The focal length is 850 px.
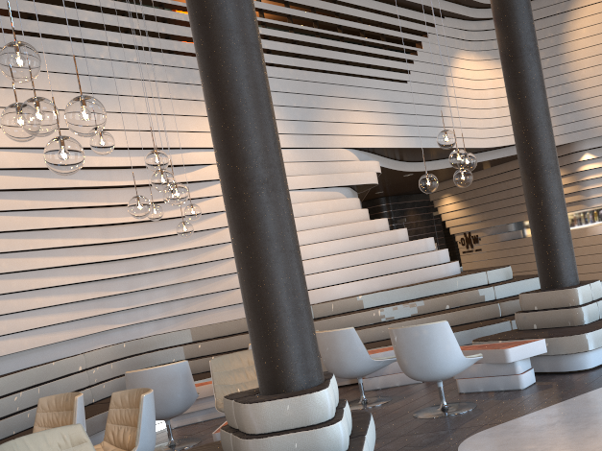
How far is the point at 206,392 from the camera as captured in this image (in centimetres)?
853

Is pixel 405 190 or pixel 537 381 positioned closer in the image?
pixel 537 381

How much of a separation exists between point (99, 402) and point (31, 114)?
567 centimetres

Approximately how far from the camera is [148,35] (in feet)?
31.0

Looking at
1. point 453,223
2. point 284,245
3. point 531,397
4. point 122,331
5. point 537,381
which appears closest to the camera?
point 284,245

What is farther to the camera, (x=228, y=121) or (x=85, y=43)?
(x=85, y=43)

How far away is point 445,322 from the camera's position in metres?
6.56

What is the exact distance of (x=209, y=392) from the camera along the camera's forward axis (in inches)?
336

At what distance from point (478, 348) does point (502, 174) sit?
438 inches

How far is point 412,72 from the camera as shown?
45.4 feet

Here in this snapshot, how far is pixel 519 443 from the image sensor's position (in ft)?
17.4

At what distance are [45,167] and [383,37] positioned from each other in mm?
7019

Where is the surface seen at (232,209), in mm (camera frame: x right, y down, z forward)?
(-376, -85, 4711)

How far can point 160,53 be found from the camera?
9.34m

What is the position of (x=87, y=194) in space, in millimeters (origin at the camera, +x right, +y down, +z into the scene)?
(-2106, -302, 8464)

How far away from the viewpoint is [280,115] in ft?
35.6

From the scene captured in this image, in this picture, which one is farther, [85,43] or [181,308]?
[181,308]

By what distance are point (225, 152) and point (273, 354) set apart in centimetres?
115

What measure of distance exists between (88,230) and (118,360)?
62.7 inches

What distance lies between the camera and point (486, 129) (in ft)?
51.5

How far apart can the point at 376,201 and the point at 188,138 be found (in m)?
12.4

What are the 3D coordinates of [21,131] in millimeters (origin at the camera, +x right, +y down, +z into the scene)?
(-1189, -395, 3673)

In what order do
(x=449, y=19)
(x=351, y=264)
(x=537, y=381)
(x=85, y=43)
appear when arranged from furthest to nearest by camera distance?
1. (x=449, y=19)
2. (x=351, y=264)
3. (x=85, y=43)
4. (x=537, y=381)
